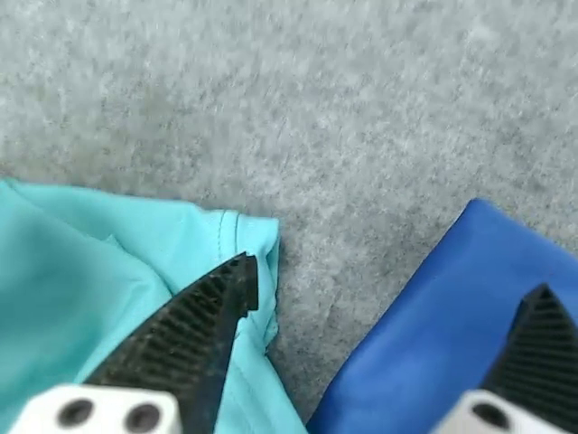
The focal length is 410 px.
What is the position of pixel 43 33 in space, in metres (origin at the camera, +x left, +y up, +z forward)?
(0.110, 0.082, 0.189)

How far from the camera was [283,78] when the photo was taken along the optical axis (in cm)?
20.2

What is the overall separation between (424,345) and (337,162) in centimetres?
9.5

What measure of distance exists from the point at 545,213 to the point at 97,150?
0.757 ft

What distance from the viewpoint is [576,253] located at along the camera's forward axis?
0.728ft

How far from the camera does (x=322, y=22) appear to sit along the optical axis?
0.663 ft

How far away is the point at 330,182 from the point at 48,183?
0.443ft

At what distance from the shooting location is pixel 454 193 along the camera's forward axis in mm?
214

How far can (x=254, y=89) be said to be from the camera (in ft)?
0.658

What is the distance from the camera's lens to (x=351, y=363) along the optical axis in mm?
188

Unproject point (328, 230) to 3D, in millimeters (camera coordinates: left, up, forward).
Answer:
(-23, -9, 209)

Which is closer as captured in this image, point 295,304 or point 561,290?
point 561,290

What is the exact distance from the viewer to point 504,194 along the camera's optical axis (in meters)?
0.217

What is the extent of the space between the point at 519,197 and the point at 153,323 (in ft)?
0.652

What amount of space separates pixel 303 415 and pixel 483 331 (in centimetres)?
10.0

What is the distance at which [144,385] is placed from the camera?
0.266ft

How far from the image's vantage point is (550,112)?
216 mm

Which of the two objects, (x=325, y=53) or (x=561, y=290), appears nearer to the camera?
(x=561, y=290)

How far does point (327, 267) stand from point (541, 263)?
9.4 centimetres

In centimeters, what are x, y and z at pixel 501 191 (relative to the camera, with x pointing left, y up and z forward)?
(-11.5, 1.1, 21.6)

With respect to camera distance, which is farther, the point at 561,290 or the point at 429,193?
the point at 429,193
